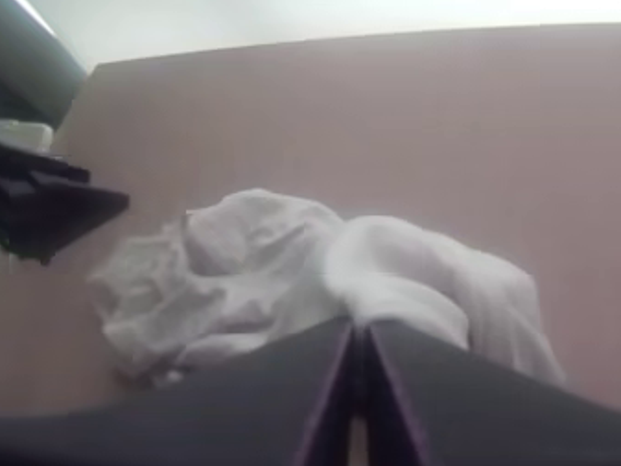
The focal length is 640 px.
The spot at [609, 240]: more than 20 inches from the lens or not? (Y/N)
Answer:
N
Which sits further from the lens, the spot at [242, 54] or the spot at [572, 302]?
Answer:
the spot at [242, 54]
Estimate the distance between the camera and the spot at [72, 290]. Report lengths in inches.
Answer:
approx. 26.4 inches
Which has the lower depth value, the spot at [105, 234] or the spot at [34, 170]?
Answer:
the spot at [34, 170]
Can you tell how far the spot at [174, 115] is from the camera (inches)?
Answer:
approx. 28.6 inches
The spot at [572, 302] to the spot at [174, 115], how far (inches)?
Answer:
approx. 20.2 inches
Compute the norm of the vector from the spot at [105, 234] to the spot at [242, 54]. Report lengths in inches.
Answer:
approx. 10.2 inches
